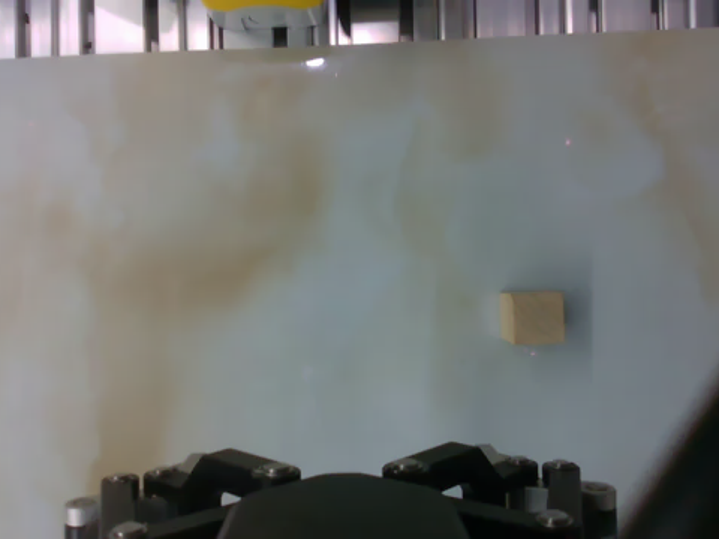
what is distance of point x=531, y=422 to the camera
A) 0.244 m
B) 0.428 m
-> B
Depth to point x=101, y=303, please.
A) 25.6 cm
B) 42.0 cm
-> B
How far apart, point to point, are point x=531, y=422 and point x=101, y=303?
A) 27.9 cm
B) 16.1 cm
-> A
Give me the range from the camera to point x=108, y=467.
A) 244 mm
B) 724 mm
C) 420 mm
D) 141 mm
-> C
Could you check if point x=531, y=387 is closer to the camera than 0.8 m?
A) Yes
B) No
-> A
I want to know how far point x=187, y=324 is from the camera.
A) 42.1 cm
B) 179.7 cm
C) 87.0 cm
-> A
